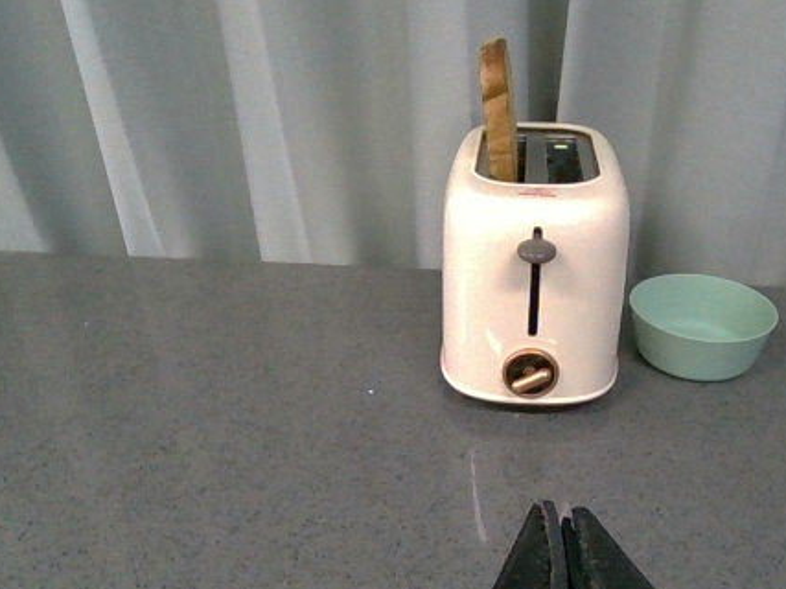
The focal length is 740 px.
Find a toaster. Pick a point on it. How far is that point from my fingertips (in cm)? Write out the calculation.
Where the fingertips would meet: at (553, 531), depth: about 10.2 cm
Toaster: at (536, 247), depth: about 45.2 cm
Forward = object depth - fingertip depth = 45.2 - 10.2 = 35.0 cm
Right of the fingertips: about 2.0 cm
Down from the fingertips: about -10.1 cm
Straight-line distance = sqrt(forward^2 + right^2 + down^2) = sqrt(35.0^2 + 2.0^2 + (-10.1)^2) = 36.5 cm
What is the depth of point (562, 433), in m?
0.532
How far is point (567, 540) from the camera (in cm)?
8.9
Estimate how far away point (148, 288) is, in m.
0.738
